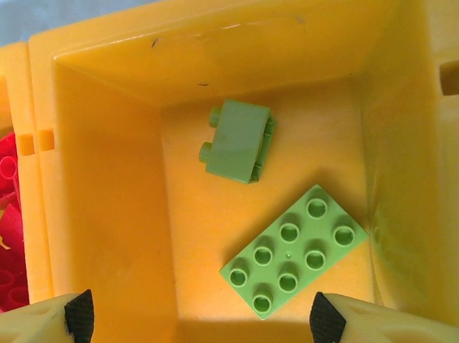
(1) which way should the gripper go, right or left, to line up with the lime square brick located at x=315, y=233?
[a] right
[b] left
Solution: a
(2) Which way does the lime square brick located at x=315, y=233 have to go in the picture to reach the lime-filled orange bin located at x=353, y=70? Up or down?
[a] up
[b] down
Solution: a
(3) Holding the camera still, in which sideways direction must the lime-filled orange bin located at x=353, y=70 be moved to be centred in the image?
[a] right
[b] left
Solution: b
